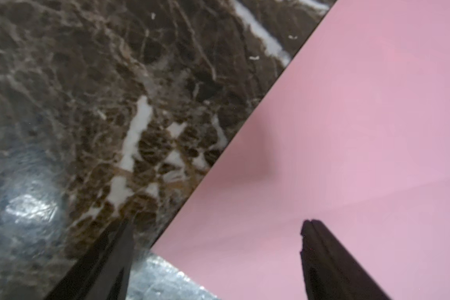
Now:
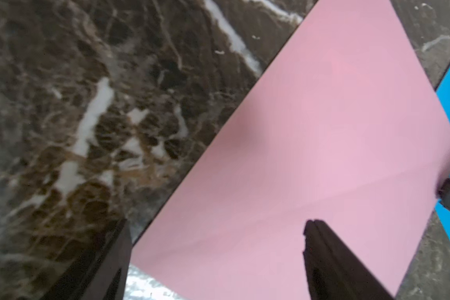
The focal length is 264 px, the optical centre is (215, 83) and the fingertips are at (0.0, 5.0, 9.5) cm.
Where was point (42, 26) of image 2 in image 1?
[84, 55]
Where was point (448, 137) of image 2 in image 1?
out of view
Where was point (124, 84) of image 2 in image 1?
[161, 100]
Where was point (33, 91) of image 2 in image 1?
[82, 115]
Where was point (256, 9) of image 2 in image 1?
[290, 7]
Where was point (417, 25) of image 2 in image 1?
out of view
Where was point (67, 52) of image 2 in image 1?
[107, 76]
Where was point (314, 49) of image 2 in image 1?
[349, 35]
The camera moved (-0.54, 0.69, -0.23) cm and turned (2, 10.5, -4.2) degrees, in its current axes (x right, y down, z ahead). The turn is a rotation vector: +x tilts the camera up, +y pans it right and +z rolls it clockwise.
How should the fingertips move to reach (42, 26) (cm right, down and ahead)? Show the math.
Same point in image 1: (84, 55)
Lens distortion: small, but non-square pixels can throw off triangulation
Depth by eye: about 8.4 cm
Right of the camera = (x - centre x) * depth / focal length = (42 - 215) * 8.4 / 264 = -5.5 cm
Down from the camera = (y - centre y) * depth / focal length = (26 - 83) * 8.4 / 264 = -1.8 cm
From the fingertips = (right, down, depth) - fingertips = (-5.5, -1.8, 8.4) - (0.0, 5.0, 9.5) = (-5.5, -6.8, -1.1) cm
Would closing now pinch that exact spot? no
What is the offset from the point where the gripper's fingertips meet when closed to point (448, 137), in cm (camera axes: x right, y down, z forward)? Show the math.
Same point in image 1: out of view, so can't triangulate
Depth by eye: about 21.2 cm
Right of the camera: about 18.8 cm
Down from the camera: about 4.1 cm
From the fingertips = (right, down, depth) - fingertips = (18.8, 4.1, 21.2) - (0.0, 5.0, 9.5) = (18.8, -0.9, 11.7) cm
Would closing now pinch that exact spot? no
